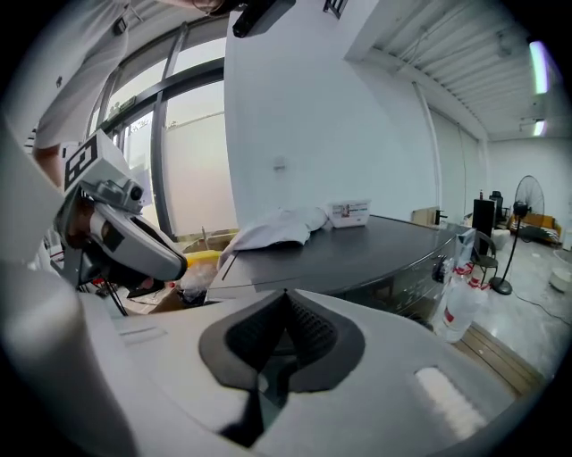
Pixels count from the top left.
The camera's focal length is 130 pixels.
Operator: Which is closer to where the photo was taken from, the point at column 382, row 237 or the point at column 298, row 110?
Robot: point at column 382, row 237
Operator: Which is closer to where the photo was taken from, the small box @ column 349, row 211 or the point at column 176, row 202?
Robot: small box @ column 349, row 211
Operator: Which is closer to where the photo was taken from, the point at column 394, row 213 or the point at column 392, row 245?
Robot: point at column 392, row 245
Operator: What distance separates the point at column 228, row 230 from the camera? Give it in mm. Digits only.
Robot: 1300
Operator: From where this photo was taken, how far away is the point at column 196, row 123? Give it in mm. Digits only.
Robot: 1081
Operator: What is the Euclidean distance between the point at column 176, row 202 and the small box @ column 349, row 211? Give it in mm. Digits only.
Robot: 1598
